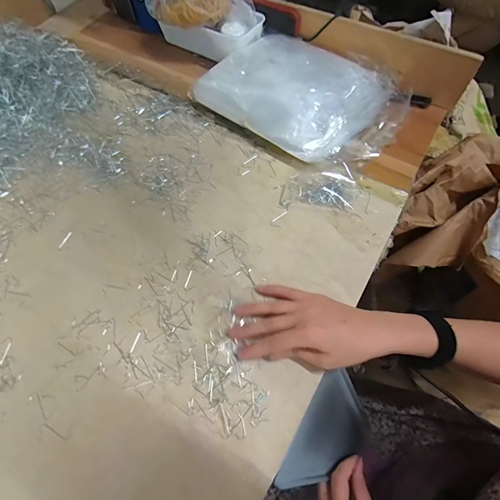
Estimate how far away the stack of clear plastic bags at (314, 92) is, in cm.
51.6
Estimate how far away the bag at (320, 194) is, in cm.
45.8
